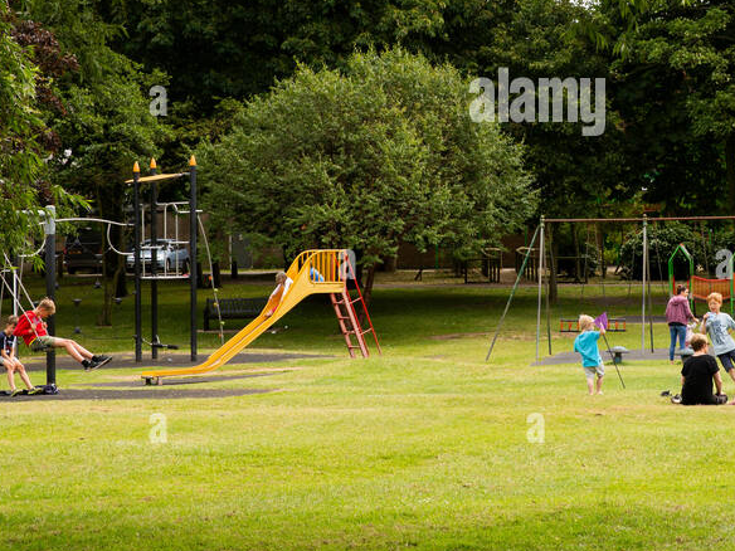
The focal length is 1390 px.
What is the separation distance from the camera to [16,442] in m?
16.6

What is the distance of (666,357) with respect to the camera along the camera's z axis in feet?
87.7

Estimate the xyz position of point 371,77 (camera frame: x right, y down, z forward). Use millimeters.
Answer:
(100, -4811, 33739)

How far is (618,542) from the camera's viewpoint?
33.0 feet

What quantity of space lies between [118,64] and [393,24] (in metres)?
7.30

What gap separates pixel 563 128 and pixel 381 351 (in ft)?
40.6

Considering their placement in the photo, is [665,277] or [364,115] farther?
[665,277]

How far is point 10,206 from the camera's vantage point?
10.8 m

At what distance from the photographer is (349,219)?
3239cm

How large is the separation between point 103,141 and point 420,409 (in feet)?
70.4

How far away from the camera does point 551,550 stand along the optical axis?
990 cm

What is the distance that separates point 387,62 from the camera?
3435 centimetres

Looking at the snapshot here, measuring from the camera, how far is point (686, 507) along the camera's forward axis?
36.8ft

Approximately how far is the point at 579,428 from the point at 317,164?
689 inches

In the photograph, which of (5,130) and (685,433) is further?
(685,433)

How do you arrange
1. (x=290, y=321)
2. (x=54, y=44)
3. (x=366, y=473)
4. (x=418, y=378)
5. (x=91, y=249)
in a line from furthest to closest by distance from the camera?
(x=91, y=249) > (x=290, y=321) > (x=54, y=44) > (x=418, y=378) > (x=366, y=473)

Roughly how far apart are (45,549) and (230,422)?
7.56 metres

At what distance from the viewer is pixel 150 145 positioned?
3779 centimetres

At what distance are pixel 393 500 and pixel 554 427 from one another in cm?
457

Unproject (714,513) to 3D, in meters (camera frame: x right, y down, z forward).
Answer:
(2.73, 1.88, 10.90)

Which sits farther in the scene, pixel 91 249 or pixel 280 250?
pixel 91 249

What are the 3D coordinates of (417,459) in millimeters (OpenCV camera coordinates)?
(512, 1843, 14195)

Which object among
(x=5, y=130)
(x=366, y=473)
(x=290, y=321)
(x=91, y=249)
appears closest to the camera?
(x=5, y=130)
